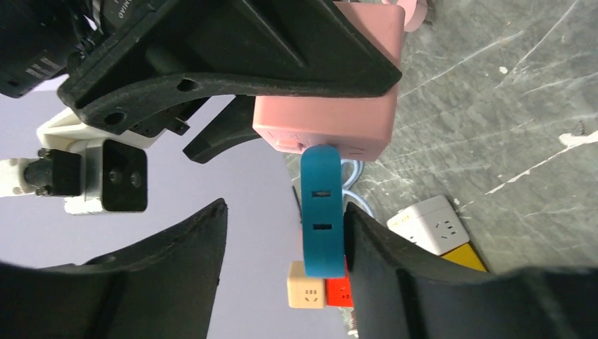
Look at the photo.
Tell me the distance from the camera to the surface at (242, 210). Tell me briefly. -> I'd estimate 29.6 inches.
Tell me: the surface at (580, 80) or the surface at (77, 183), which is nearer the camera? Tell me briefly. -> The surface at (77, 183) sits closer.
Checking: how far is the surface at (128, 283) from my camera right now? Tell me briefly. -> Estimated at 2.5 inches.
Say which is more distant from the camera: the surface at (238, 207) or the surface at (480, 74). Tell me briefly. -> Probably the surface at (238, 207).
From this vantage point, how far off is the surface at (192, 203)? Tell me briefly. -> Looks like 28.5 inches.
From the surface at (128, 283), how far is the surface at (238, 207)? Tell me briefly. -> approx 27.5 inches
